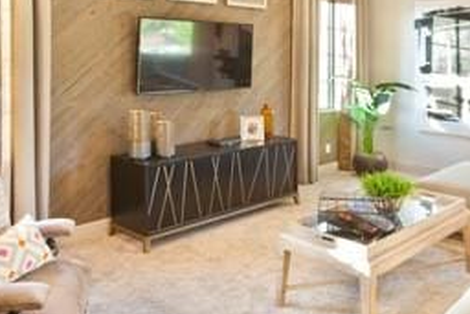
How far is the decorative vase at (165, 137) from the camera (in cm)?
441.4
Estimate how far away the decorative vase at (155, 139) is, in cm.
446.9
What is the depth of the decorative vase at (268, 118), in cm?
550.8
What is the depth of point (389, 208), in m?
3.252
